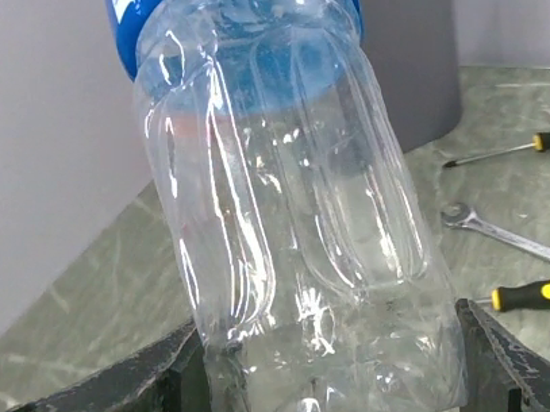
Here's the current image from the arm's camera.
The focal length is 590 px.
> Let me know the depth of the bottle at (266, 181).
In camera coordinates, the bottle at (266, 181) has a depth of 11.3 cm.
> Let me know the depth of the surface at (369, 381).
In camera coordinates, the surface at (369, 381) has a depth of 10.6 cm.
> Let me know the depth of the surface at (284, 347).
In camera coordinates, the surface at (284, 347) has a depth of 10.8 cm.
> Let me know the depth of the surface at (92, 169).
In camera coordinates, the surface at (92, 169) has a depth of 76.0 cm.
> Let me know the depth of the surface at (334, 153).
In camera coordinates, the surface at (334, 153) has a depth of 11.4 cm.
